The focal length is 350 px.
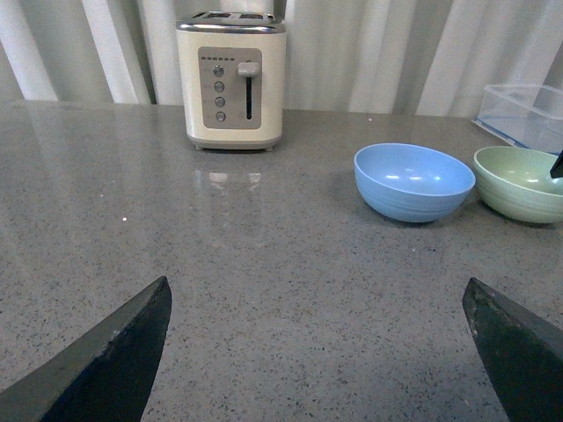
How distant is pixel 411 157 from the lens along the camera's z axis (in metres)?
0.448

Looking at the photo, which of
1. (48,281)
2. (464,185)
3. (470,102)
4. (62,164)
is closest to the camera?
(48,281)

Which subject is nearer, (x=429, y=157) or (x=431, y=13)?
(x=429, y=157)

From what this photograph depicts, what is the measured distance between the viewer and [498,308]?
86mm

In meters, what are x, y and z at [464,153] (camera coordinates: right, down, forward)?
(0.315, -0.108, 0.601)

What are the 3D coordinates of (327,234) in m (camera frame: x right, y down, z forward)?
(0.050, 0.019, 0.377)

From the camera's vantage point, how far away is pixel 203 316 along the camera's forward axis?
0.906 feet

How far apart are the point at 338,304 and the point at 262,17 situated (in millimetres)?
470

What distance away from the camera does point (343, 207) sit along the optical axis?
424 mm

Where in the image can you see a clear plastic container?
(528, 114)

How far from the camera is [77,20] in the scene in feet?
2.270

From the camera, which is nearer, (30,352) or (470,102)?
(30,352)

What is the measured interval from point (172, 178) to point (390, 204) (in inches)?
11.14

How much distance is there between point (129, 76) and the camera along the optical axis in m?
0.721

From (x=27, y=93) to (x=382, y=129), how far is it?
0.748m

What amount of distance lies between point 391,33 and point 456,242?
49.0 cm

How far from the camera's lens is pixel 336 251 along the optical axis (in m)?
0.353

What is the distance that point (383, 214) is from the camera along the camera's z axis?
1.273 ft
